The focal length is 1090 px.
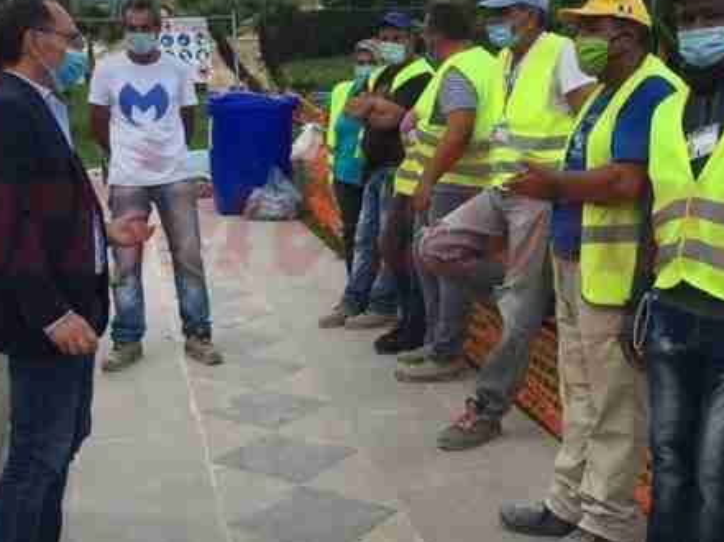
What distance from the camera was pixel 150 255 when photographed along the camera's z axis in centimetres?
867

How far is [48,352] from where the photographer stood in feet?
9.47

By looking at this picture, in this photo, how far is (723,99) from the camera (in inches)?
109

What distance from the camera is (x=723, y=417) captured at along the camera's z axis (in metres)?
2.79

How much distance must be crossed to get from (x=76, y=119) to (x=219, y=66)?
264cm

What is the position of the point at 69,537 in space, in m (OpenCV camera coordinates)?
(-1.00, 0.91, 3.76)

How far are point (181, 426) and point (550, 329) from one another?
171cm

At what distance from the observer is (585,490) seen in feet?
11.6

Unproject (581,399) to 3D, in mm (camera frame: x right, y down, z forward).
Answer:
(700, 408, 3540)

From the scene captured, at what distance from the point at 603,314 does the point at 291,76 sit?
27.1 metres

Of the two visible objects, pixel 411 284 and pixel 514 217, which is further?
pixel 411 284

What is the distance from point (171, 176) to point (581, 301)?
276cm

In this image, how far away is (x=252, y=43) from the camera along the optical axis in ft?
77.8

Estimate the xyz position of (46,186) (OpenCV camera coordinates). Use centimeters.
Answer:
(-82, -22, 281)

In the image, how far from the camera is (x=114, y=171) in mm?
5538

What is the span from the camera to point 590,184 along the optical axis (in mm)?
3146

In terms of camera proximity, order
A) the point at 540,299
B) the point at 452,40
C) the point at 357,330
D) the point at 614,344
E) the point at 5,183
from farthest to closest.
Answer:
the point at 357,330, the point at 452,40, the point at 540,299, the point at 614,344, the point at 5,183

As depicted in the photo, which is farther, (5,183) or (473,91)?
(473,91)

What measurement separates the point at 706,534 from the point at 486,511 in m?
1.16

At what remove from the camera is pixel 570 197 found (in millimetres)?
3196

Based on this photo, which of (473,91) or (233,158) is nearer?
(473,91)

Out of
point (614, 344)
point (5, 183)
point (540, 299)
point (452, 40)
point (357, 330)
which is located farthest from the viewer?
point (357, 330)

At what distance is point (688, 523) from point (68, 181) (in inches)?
74.4
